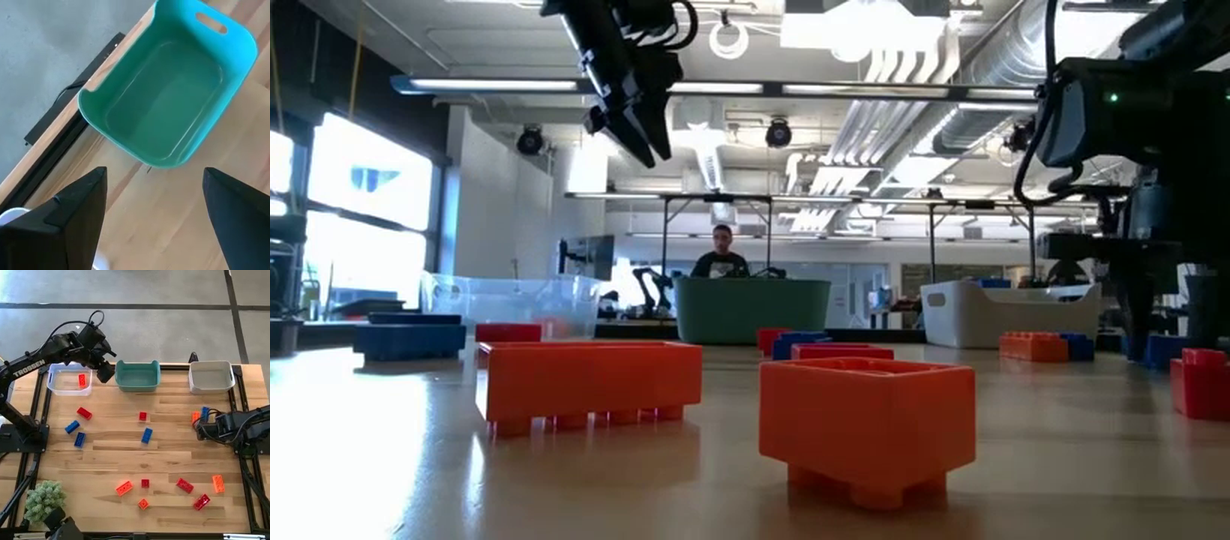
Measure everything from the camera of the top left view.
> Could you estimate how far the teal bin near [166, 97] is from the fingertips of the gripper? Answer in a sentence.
I estimate 25.3 cm.
